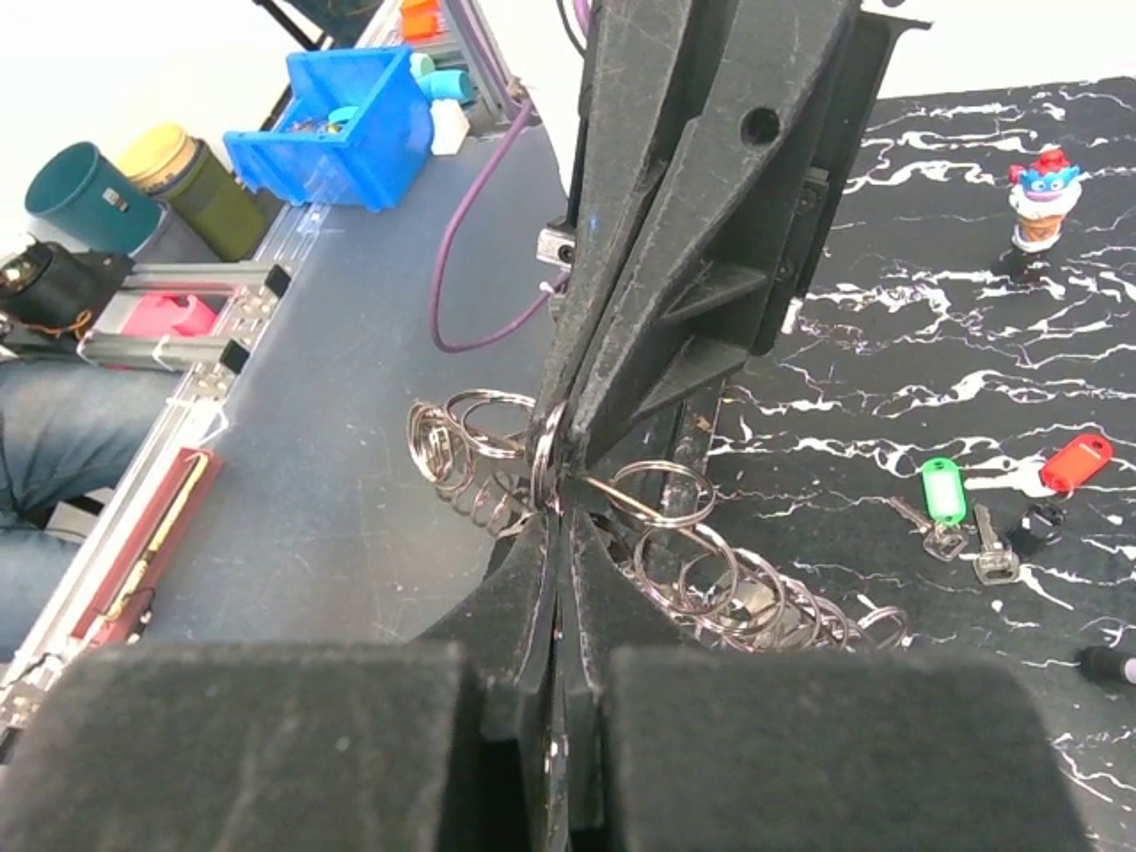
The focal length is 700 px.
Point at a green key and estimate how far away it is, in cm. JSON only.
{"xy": [945, 492], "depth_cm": 46.0}
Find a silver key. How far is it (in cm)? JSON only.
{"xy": [996, 567], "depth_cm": 43.0}
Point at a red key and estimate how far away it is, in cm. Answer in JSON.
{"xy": [1087, 453], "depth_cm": 44.2}
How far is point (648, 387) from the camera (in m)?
0.166
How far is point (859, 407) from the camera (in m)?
0.513
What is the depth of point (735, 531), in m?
0.499
